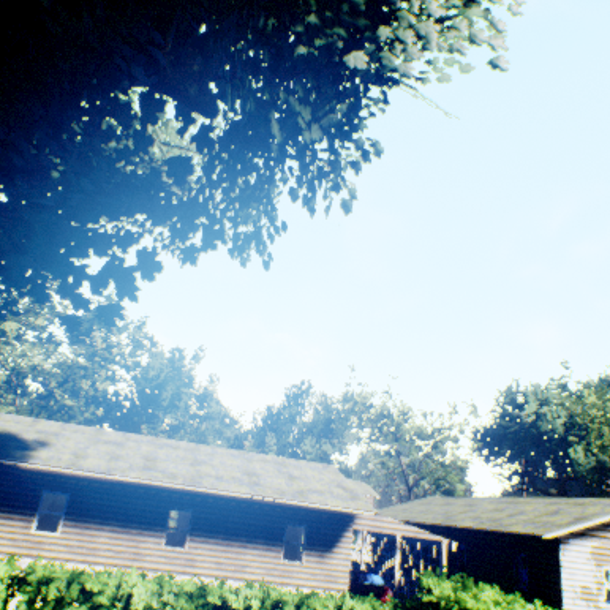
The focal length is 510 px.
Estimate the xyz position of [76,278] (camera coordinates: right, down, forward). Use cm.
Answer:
(-570, -62, 1234)

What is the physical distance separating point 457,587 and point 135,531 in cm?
1438

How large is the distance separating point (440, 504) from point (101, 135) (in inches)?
1340

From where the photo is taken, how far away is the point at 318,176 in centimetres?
1028

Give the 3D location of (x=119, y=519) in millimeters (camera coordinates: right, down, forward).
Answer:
(-7579, 8712, 19936)

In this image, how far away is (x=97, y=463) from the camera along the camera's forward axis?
2006 cm

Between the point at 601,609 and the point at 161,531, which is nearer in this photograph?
the point at 161,531

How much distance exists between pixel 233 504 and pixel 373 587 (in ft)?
30.1

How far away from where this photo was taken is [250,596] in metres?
11.2

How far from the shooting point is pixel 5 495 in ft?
62.7

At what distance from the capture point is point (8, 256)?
11.6m

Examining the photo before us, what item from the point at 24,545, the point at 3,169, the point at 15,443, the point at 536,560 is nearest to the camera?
the point at 3,169

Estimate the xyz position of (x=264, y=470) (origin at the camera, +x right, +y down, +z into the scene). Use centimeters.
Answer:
(-204, 810, 2436)

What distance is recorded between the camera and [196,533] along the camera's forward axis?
20.6 meters

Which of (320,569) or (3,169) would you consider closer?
(3,169)

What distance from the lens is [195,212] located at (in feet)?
38.3

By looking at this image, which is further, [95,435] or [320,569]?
[95,435]

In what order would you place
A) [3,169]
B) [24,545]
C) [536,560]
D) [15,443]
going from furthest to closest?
[536,560]
[15,443]
[24,545]
[3,169]

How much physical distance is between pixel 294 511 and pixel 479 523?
10.7 m

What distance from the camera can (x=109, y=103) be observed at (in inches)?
449

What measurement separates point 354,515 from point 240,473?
5.49 meters

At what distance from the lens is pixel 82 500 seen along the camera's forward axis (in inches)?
780

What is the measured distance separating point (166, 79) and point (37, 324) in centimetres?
3242
